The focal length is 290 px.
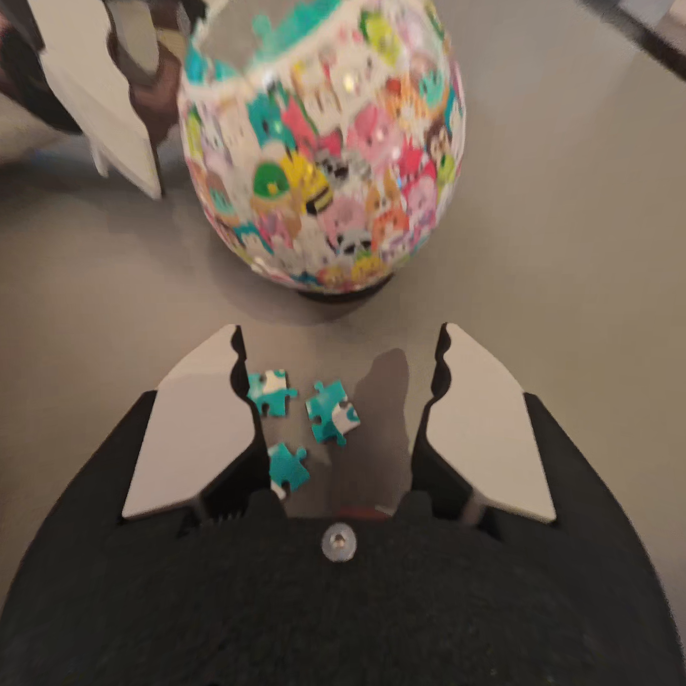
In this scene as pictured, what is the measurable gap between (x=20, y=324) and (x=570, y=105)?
46.0cm

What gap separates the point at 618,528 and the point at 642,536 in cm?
14.7

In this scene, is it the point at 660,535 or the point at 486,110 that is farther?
the point at 486,110

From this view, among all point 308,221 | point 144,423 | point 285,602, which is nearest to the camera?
point 285,602

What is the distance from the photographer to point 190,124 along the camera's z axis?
0.101 m

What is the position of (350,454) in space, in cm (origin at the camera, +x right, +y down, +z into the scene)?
(0.4, 6.5, 16.8)

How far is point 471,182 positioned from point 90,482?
0.267 m

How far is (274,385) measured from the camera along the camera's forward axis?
180mm

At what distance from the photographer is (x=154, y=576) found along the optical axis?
45mm

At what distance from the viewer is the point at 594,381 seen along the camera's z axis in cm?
16.9

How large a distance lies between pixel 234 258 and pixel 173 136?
0.148 metres

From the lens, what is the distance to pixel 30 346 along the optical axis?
20.6 cm

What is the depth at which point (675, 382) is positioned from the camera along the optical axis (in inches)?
6.53

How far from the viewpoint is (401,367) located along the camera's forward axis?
18.2 cm

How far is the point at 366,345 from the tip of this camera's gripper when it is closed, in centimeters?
4.8

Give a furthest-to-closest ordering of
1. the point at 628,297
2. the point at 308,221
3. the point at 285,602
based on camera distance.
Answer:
the point at 628,297 → the point at 308,221 → the point at 285,602

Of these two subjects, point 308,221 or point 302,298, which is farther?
point 302,298

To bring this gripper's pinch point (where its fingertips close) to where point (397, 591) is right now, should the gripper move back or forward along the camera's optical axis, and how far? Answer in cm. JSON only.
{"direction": "back", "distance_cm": 10.0}

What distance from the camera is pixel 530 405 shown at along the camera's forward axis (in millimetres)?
82

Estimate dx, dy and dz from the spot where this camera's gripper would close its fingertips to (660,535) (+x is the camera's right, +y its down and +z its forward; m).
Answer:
(0.160, 0.106, 0.001)

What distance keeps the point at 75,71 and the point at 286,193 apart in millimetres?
102

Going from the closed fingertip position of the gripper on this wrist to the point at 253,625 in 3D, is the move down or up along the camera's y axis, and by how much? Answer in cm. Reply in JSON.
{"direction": "down", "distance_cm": 4.9}

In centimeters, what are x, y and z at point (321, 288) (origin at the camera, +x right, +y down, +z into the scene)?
(-1.1, -2.7, 14.0)

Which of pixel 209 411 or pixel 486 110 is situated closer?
pixel 209 411

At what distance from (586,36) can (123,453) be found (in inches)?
17.40

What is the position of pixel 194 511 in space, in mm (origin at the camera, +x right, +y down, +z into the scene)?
(-31, 35, 59)

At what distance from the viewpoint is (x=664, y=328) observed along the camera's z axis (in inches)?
6.90
